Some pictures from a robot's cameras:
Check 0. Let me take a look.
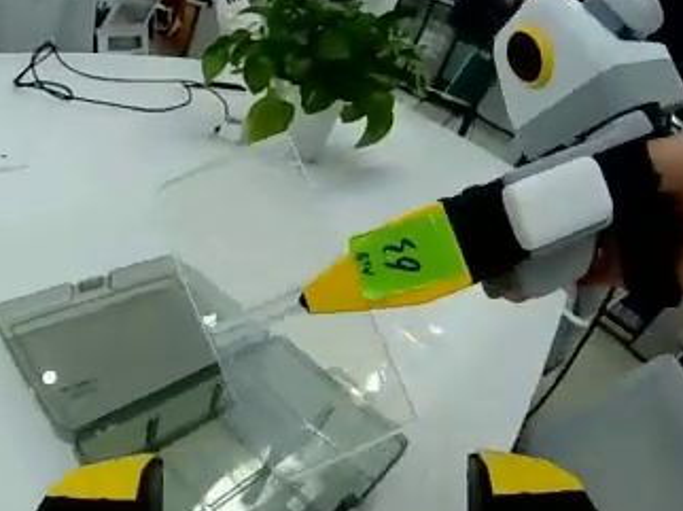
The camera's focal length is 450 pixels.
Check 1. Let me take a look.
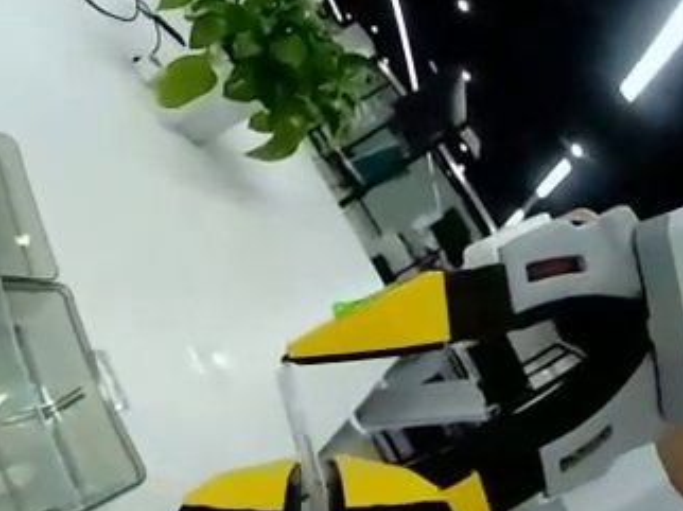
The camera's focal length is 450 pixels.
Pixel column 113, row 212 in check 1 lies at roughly 36.1 cm from the camera.
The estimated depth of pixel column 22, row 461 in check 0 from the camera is 18.0 cm.
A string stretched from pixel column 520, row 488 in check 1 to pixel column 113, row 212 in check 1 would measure 37.2 cm.
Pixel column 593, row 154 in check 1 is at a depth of 376.0 cm.
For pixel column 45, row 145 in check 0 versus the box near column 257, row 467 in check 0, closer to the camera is the box near column 257, row 467 in check 0.
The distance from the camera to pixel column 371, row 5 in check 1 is 500.2 cm.
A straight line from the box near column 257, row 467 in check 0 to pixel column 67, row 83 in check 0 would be 77.1 cm long.
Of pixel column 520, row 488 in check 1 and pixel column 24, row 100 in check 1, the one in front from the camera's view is pixel column 520, row 488 in check 1.
